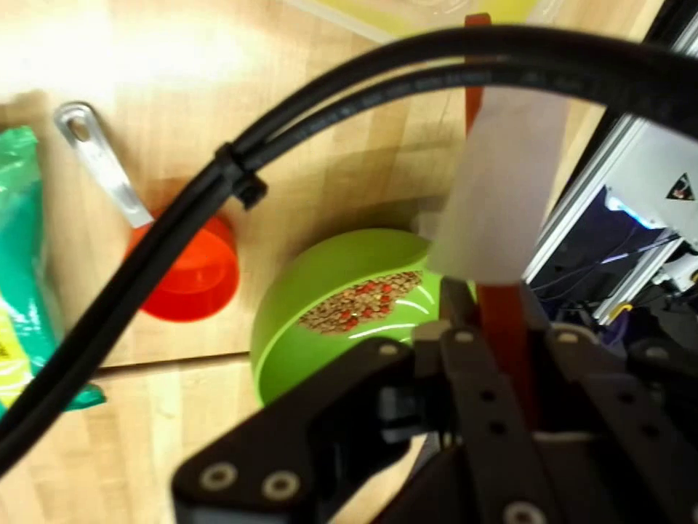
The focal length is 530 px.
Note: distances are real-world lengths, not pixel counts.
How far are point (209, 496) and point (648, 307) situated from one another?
114.6 centimetres

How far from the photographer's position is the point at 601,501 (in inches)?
3.12

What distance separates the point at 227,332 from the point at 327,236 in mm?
126

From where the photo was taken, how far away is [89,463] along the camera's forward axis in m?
0.532

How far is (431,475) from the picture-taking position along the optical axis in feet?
0.285

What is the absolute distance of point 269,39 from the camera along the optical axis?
31.4cm

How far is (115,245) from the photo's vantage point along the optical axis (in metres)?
0.377

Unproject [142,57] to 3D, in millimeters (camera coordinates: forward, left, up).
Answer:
(303, 113, 112)

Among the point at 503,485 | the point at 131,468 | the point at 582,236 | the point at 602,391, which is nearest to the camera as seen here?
the point at 503,485

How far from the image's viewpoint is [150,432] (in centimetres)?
53.0

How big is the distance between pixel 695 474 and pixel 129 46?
31.6cm

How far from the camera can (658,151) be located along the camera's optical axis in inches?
26.10

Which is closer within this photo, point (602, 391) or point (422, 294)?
point (602, 391)

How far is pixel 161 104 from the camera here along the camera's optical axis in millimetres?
323

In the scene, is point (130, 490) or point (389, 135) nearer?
point (389, 135)

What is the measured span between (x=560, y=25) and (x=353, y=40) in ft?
0.485

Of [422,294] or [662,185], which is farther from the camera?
[662,185]

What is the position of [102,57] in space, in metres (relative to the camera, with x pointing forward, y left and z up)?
(0.297, 0.131, 0.110)

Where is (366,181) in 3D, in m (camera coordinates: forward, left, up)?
(0.400, -0.014, 0.060)

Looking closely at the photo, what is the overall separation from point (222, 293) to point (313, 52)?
6.88 inches

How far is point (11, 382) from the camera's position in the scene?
1.241 feet

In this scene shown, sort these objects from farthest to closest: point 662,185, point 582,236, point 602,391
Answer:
point 582,236 → point 662,185 → point 602,391

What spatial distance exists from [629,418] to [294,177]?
316 mm
